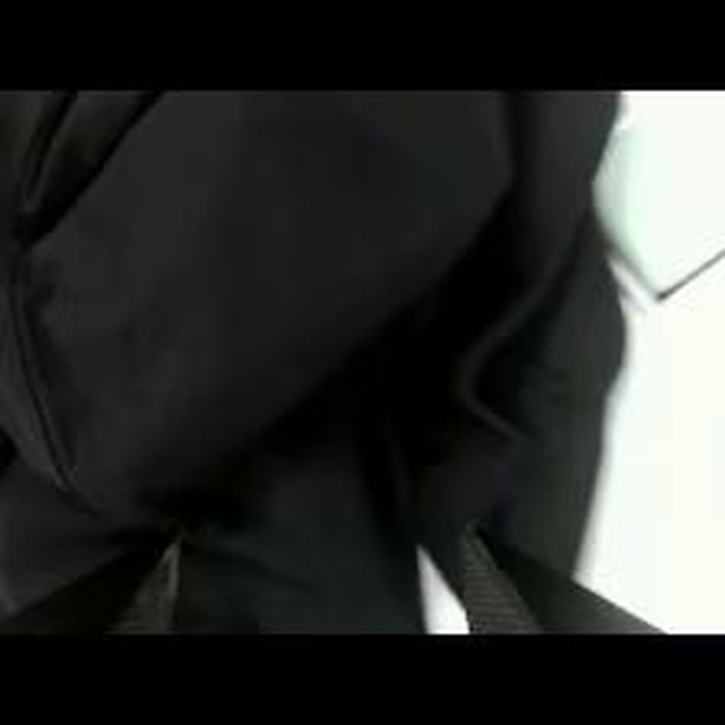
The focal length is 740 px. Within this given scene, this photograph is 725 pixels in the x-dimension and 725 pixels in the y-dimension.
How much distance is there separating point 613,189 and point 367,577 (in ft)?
0.522

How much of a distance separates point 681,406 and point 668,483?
2.5 cm

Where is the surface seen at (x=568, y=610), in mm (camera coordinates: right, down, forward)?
(48, 40, 142)

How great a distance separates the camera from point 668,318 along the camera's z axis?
0.770 feet

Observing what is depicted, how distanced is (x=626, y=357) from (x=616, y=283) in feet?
0.079

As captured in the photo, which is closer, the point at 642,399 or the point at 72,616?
the point at 72,616

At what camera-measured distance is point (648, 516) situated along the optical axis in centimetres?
24.0

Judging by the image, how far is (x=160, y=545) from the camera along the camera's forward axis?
17.6 cm

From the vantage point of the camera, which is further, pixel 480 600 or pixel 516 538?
pixel 516 538

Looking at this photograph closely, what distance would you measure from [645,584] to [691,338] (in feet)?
0.263

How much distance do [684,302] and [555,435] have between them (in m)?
0.057

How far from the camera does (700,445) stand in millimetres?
233

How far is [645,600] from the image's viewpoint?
0.791ft

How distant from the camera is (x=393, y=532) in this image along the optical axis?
27.8cm

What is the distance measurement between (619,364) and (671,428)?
2.6 centimetres

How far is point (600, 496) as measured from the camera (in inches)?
9.67

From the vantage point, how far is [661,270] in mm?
234

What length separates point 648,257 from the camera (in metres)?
0.235

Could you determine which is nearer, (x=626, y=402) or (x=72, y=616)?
(x=72, y=616)

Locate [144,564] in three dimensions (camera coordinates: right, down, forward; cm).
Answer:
(-3.7, 3.5, 16.3)

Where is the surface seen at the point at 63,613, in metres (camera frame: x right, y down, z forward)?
(-0.046, 0.038, 0.136)
